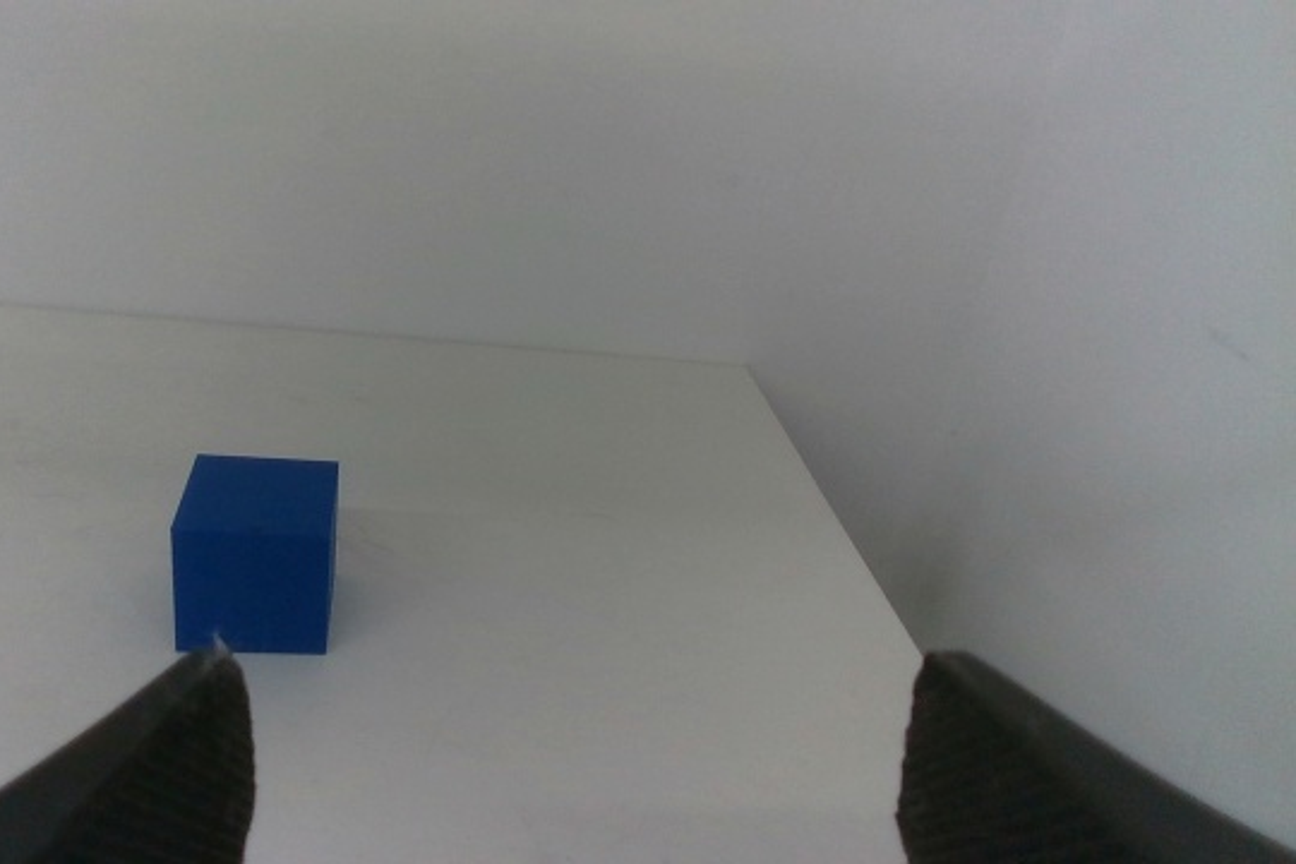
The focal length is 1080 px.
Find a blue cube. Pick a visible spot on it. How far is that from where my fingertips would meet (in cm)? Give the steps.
Where the fingertips would meet: at (579, 730), depth ≈ 11.9 cm
Blue cube: at (253, 529), depth ≈ 36.2 cm
Forward = object depth - fingertip depth = 36.2 - 11.9 = 24.3 cm
Right of the fingertips ≈ -9.4 cm
Down from the fingertips ≈ -0.1 cm
Straight-line distance = √(forward² + right² + down²) = √(24.3² + (-9.4)² + (-0.1)²) = 26.1 cm
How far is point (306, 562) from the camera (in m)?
0.367
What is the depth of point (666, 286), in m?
0.645
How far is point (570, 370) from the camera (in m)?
0.648
